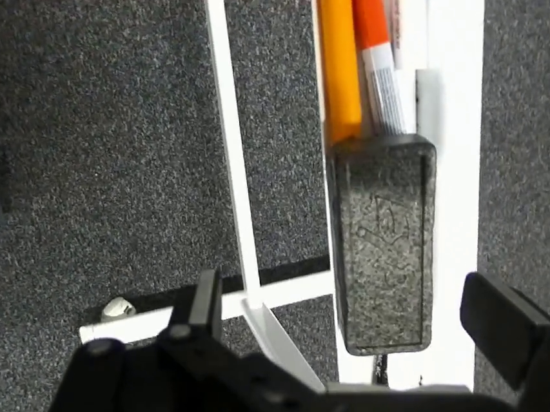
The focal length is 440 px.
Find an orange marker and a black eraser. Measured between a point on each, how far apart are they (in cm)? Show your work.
Orange marker: pixel (340, 64), depth ≈ 23.6 cm
Black eraser: pixel (385, 249), depth ≈ 23.7 cm
Gap in the image plane ≈ 10.2 cm
Depth gap = 23.7 - 23.6 = 0.1 cm
Total distance = √(gap in the image plane² + depth gap²) = √(10.2² + 0.1²) = 10.2 cm
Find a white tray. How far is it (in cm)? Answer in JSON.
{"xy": [456, 226], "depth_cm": 27.4}
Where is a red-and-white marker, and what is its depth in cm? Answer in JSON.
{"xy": [382, 77], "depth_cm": 24.9}
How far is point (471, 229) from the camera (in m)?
0.275
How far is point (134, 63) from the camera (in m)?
0.930
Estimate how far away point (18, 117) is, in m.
0.899
